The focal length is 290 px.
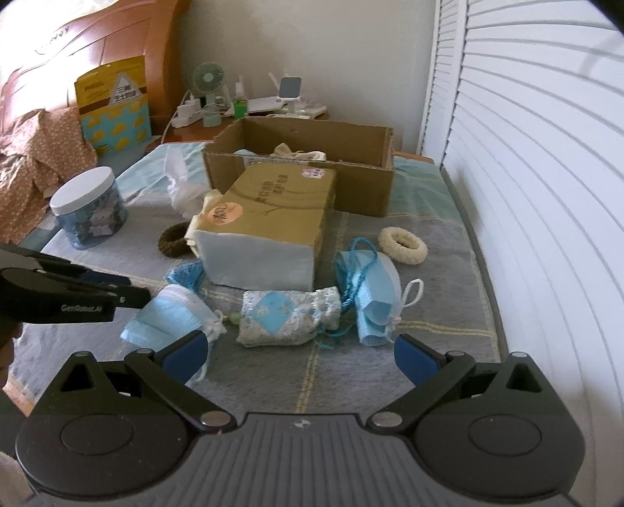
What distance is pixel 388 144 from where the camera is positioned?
0.34 meters

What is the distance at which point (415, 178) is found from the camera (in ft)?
1.32

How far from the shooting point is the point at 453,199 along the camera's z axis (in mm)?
363

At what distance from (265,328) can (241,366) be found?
32 millimetres

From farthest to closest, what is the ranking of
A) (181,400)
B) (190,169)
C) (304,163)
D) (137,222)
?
(190,169) > (137,222) > (304,163) > (181,400)

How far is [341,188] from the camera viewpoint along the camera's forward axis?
12.08 inches

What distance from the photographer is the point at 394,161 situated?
1.427 feet

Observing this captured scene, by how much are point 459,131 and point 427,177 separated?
107 millimetres

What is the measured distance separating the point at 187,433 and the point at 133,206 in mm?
393

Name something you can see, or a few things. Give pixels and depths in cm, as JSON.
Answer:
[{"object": "patterned blue pouch", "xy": [289, 316], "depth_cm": 20.2}]

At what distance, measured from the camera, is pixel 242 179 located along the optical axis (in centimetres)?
26.8

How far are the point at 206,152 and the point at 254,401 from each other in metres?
0.27

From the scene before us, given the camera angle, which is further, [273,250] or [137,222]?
[137,222]

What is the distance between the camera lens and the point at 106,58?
0.71m

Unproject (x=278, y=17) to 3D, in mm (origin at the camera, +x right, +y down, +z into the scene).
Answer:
(-81, -839, 704)

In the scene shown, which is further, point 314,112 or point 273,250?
point 314,112

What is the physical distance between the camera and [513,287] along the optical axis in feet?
0.70

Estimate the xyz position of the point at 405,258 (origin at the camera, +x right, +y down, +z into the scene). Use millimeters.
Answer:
(89, -8, 242)
